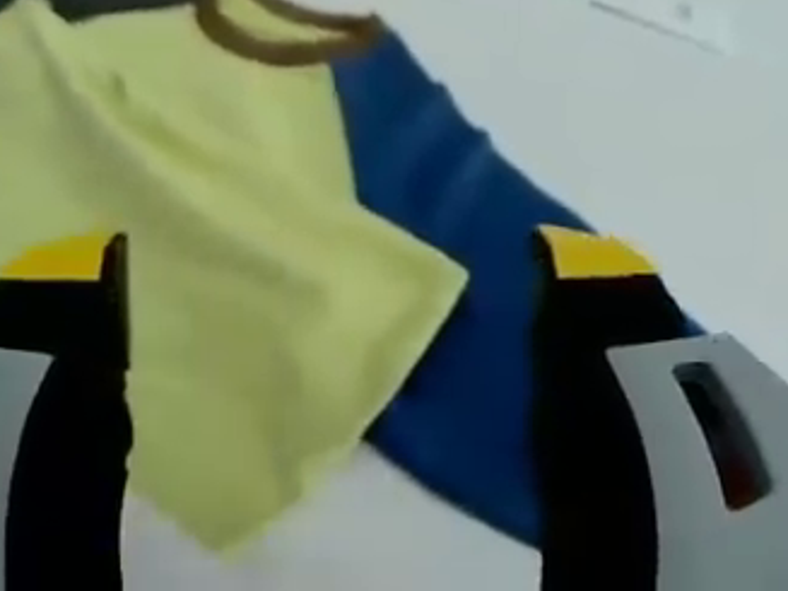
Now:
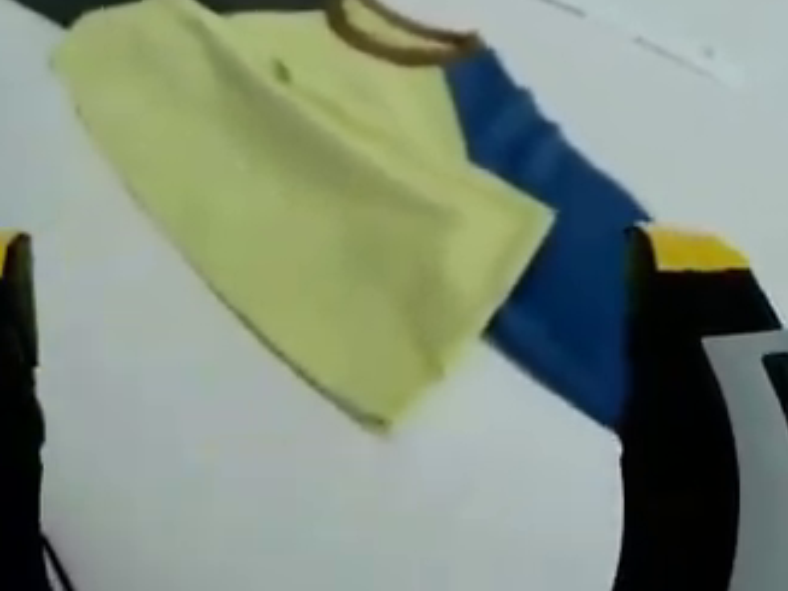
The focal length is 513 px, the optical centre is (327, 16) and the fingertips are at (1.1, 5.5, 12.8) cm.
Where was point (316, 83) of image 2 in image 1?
[157, 99]
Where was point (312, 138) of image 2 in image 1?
[134, 175]
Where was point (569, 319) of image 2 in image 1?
[478, 415]
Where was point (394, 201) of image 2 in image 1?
[241, 260]
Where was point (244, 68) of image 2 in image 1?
[72, 88]
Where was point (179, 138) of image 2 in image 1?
[12, 177]
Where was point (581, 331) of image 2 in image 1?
[493, 428]
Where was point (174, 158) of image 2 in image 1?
[4, 201]
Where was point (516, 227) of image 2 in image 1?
[412, 298]
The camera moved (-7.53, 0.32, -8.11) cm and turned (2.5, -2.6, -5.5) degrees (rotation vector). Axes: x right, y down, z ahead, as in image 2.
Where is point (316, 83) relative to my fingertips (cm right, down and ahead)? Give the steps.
Same point in image 1: (157, 99)
Lens distortion: small
Without the rotation = (157, 99) rotated by (-2.5, 2.6, 5.5) degrees = (173, 105)
Shift in x = 173 - 316 = -143 px
Pixels from centre = 173 - 327 = -154 px
Depth = (focal length * move right - pixels from centre * move ahead) / shift = (513 * (-7.53) - (-154) * (-8.11)) / (-143) = (-3862.89 - 1248.94) / (-143) = -5111.83 / (-143) = 35.7 cm
Right of the camera = (x - centre x) * depth / focal length = (316 - 327) * 35.7 / 513 = -0.8 cm
Down from the camera = (y - centre y) * depth / focal length = (83 - 16) * 35.7 / 513 = 4.7 cm
Offset = (right, down, depth) - fingertips = (-0.8, 4.7, 35.7) - (1.1, 5.5, 12.8) = (-1.9, -0.8, 22.9) cm
Between the fingers? no
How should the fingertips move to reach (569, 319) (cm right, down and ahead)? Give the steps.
Same point in image 1: (478, 415)
Lens distortion: too large to triangulate
Depth by eye: about 21.3 cm
Right of the camera: about 12.7 cm
Down from the camera: about 15.9 cm
Offset = (right, down, depth) - fingertips = (12.7, 15.9, 21.3) - (1.1, 5.5, 12.8) = (11.6, 10.4, 8.5) cm
Between the fingers? no
